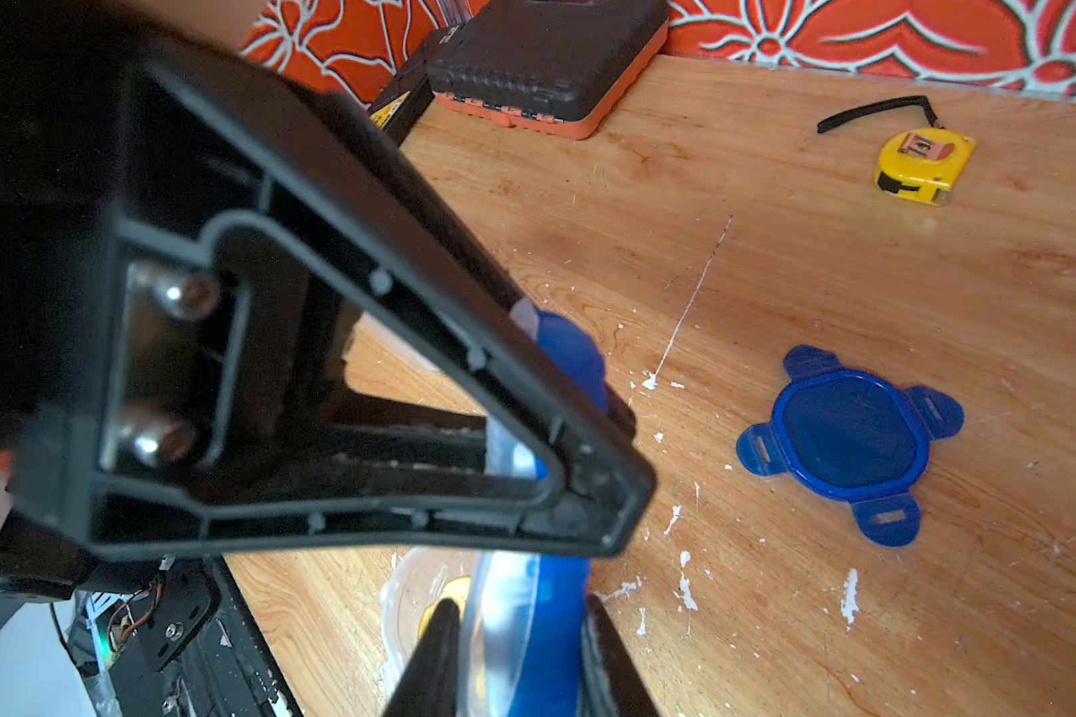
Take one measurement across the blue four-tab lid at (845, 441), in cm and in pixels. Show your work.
Actual size ≈ 8.7 cm
Edges: (823, 496), (874, 375)
Apparent size = √((874 - 823)² + (496 - 375)²) = 131 px
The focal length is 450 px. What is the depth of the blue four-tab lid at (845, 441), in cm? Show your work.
Distance = focal length × actual size / apparent size = 450 × 8.7 / 131 = 29.9 cm
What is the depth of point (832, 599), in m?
0.264
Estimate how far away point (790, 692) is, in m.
0.251
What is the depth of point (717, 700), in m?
0.260
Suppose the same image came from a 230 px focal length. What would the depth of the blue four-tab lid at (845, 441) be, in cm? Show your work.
Distance = focal length × actual size / apparent size = 230 × 8.7 / 131 = 15.3 cm
